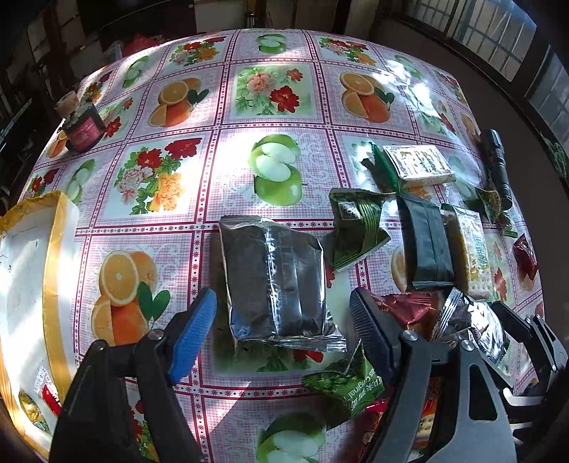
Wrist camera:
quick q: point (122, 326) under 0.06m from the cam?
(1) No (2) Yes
1

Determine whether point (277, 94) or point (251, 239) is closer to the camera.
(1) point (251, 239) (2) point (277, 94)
1

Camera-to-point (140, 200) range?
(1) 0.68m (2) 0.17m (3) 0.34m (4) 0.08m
2

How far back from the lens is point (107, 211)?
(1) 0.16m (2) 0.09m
1

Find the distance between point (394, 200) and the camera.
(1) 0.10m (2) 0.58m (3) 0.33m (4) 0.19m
4

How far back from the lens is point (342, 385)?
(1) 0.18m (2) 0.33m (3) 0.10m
3

